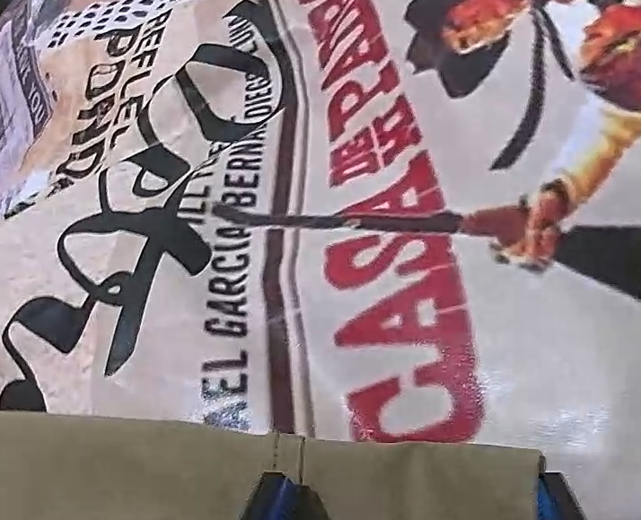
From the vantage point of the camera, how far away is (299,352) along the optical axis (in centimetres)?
15.6

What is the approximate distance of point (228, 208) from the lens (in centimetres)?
20.2

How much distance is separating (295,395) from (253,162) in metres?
0.109

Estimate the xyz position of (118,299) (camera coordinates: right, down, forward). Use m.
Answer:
(-0.066, 0.011, 0.171)

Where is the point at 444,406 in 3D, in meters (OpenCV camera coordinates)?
(0.030, 0.036, 0.130)

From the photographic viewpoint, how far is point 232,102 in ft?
0.869

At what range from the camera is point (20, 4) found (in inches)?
19.34

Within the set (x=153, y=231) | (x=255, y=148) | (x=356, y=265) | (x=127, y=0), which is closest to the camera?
(x=356, y=265)

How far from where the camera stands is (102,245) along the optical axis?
0.639ft

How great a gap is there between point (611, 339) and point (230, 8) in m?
0.290

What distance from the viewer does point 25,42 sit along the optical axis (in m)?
0.432

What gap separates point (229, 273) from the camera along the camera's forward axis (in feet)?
0.586

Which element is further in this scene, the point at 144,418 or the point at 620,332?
the point at 144,418

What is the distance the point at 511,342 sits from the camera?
0.419 feet

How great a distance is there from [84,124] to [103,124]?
0.024 meters

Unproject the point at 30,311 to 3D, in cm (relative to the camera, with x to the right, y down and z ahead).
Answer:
(-11.0, 1.5, 18.8)

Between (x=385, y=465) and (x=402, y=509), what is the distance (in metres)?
0.011

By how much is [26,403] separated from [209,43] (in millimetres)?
215

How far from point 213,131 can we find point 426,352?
16.7 centimetres

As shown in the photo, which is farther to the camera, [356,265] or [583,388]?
[356,265]

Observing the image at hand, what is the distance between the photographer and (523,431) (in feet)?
0.378

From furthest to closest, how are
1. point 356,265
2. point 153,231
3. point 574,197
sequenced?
point 153,231
point 356,265
point 574,197

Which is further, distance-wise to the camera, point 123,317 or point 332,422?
point 123,317
